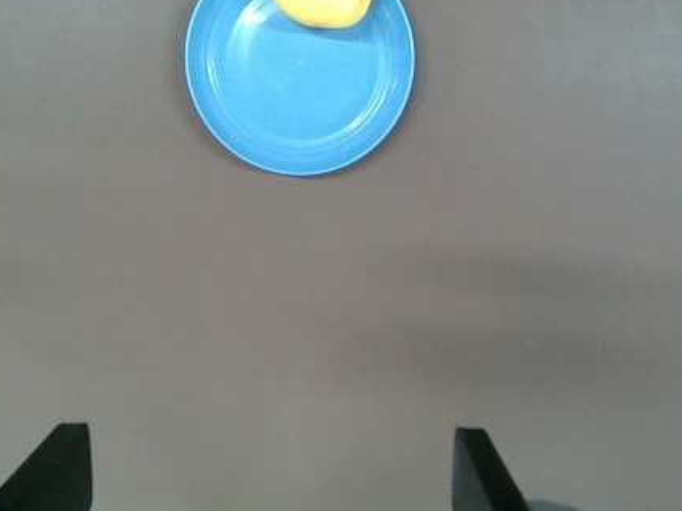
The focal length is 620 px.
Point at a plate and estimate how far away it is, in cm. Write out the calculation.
Position in the image: (299, 99)
Opposite edges: (186, 57), (414, 57)
Size in the image = 414 - 186 = 228 px
True size ≈ 20.0 cm
Depth = focal length * true size / size in the image = 620 * 20.0 / 228 = 54.4 cm
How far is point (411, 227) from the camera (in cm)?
59.4
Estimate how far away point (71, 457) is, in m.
0.138
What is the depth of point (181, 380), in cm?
62.7
